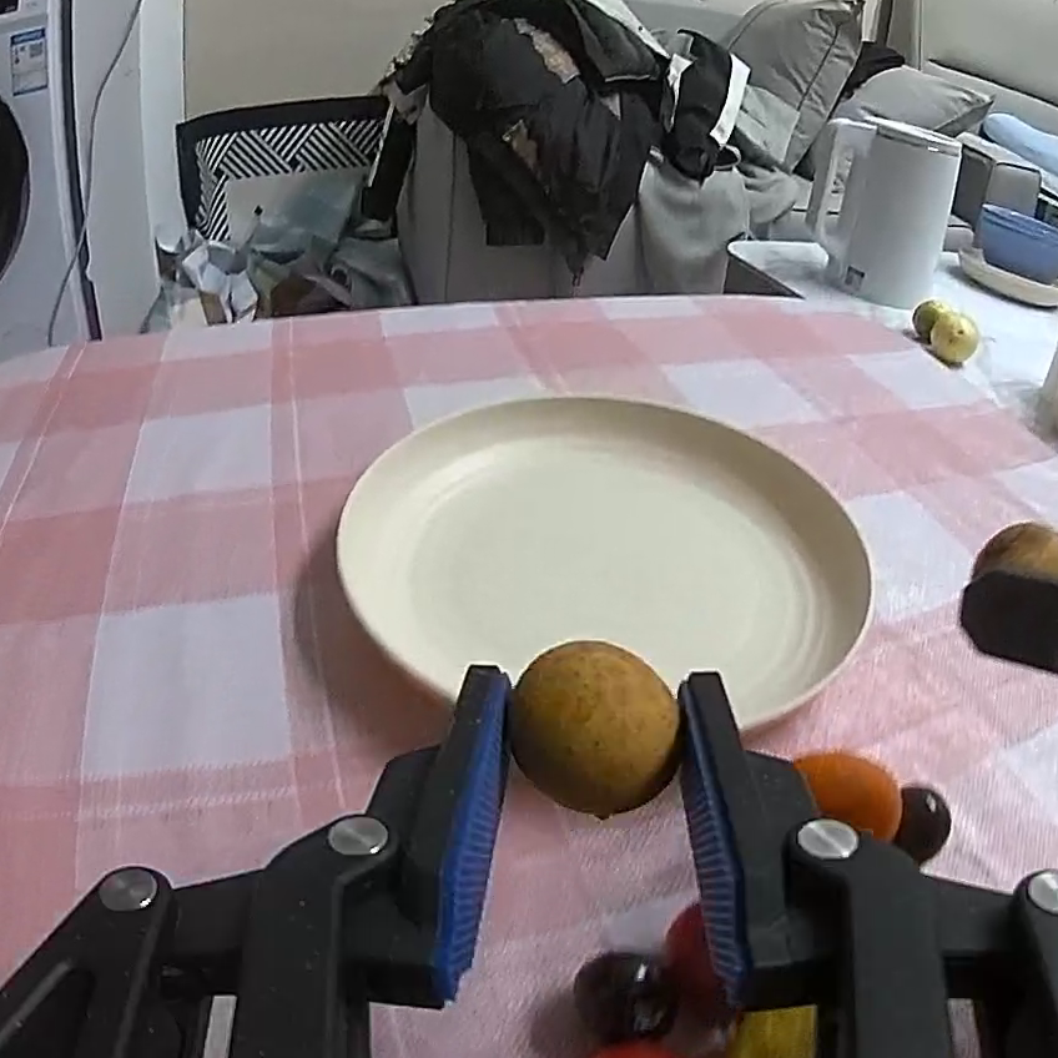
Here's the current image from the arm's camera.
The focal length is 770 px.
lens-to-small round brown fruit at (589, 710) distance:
0.109 meters.
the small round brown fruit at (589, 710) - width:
0.027 meters.
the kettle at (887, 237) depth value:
0.853 meters.
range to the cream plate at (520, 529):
0.310 meters.
